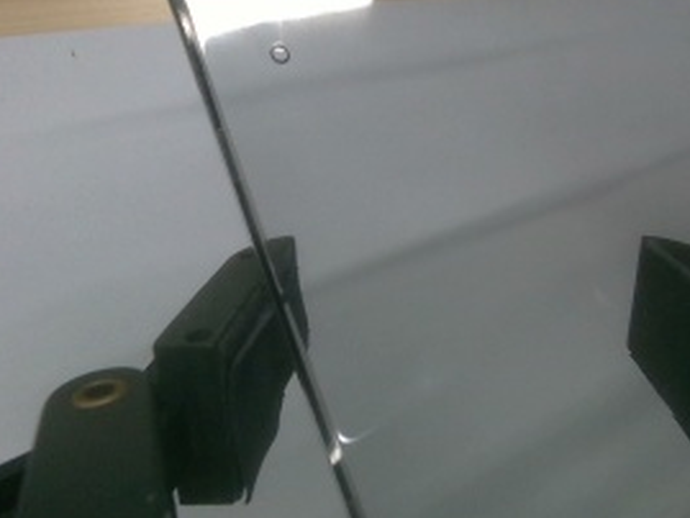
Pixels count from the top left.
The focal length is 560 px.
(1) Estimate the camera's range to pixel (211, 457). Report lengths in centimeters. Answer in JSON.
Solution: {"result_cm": 7.3}
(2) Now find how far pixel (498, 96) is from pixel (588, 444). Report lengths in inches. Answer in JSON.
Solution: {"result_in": 5.6}
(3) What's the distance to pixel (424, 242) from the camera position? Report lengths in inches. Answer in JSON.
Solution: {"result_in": 6.9}
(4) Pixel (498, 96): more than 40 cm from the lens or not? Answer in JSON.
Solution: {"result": false}
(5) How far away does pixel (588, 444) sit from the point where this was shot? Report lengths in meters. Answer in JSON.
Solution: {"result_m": 0.147}
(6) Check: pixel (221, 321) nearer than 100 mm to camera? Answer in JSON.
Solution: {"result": true}
